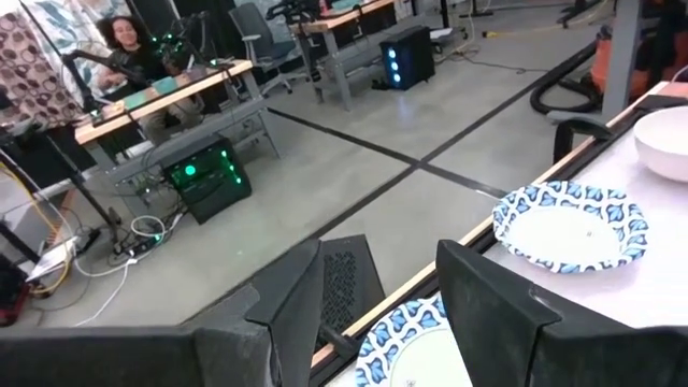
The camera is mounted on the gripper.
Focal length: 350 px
the surface at (292,187) ↔ the surface at (29,278) distance: 1.67 meters
estimated 3D distance, the surface at (122,98) to the surface at (350,144): 1.71 meters
the surface at (203,152) / the surface at (420,212) distance: 1.44 meters
